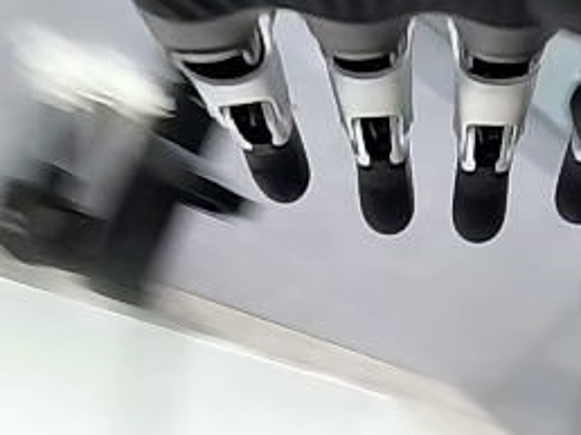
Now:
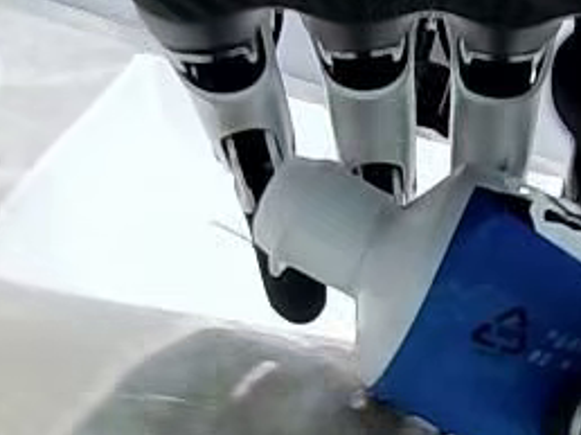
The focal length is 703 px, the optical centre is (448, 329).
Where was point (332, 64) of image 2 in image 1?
on the gripper
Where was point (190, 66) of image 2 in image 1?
on the gripper
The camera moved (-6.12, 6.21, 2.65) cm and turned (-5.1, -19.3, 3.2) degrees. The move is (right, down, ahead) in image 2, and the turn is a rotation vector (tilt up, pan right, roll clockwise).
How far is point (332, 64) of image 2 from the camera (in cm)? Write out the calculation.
Same point in image 1: it moves with the camera, so can't triangulate
Depth ≈ 13.9 cm
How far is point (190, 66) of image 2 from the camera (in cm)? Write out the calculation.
Same point in image 1: it moves with the camera, so can't triangulate
Depth ≈ 12.0 cm
